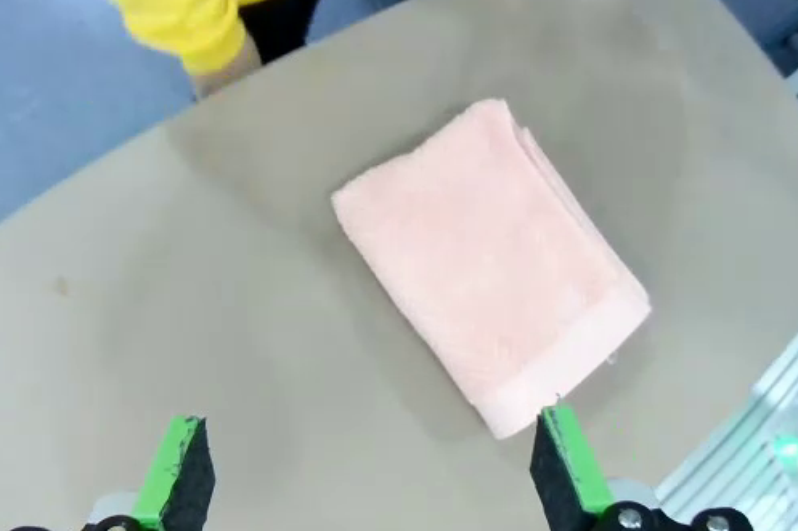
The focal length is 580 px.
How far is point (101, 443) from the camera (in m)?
0.479
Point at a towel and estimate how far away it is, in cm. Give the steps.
Pixel: (493, 259)
Endpoints: (413, 151), (581, 381)
Span in the image = sqrt((581 - 413)**2 + (381 - 151)**2) = 285 px
Actual span ~ 24.8 cm
Distance = focal length * actual span / span in the image = 580 * 24.8 / 285 = 50.5 cm
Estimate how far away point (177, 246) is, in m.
0.535
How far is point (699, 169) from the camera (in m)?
0.618
